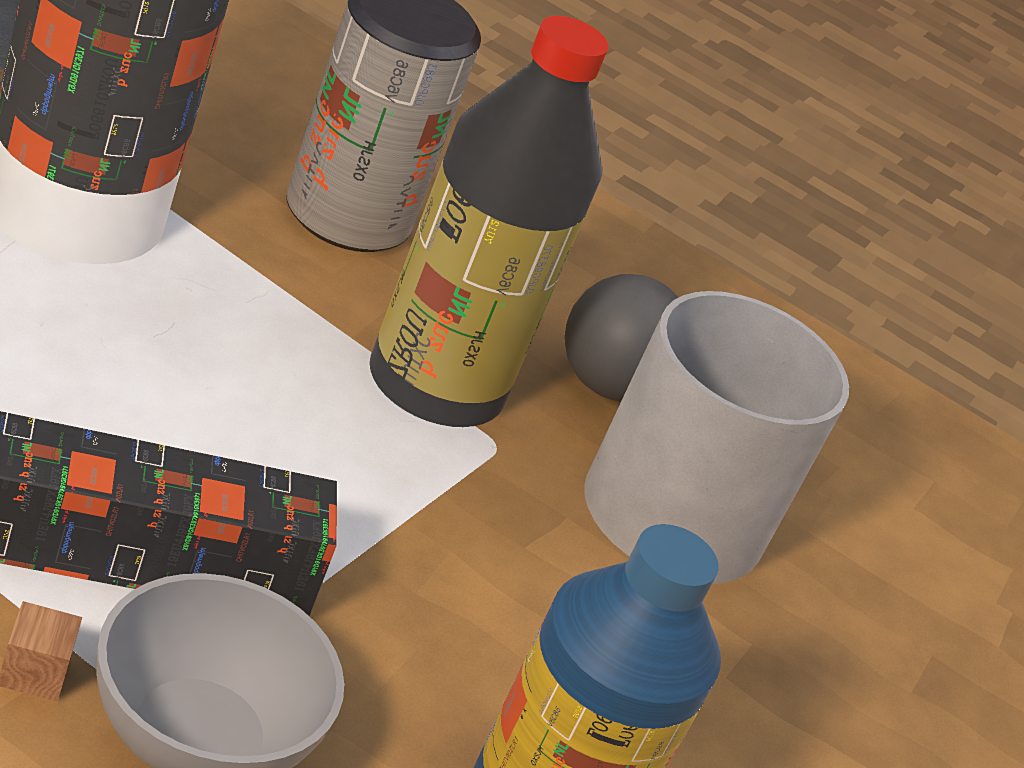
Kindly provide the distance between the spot at pixel column 435, row 134 and the bottle located at column 495, row 235.
1) 130 mm
2) 88 mm
1
Please tell me the depth of the can located at column 381, row 120 as seen from the camera.
1) 1008 mm
2) 1450 mm
1
which is deeper the block located at column 39, row 651 or the ball located at column 614, row 330
1) the ball
2) the block
1
